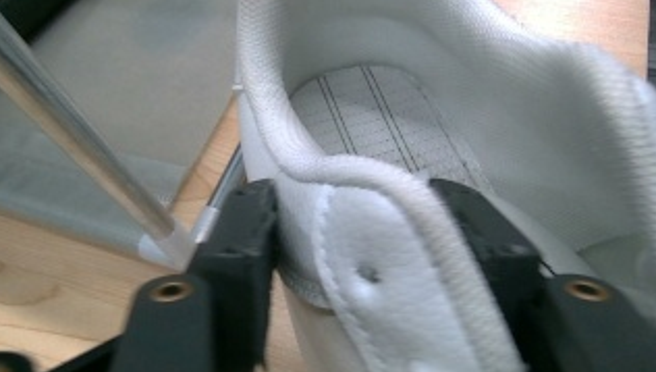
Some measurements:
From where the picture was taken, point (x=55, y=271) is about 19 cm away.
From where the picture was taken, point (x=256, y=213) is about 9 cm away.
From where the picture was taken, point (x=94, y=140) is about 11 cm away.
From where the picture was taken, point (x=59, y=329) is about 18 cm away.
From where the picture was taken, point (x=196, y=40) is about 26 cm away.
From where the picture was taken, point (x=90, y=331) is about 18 cm away.
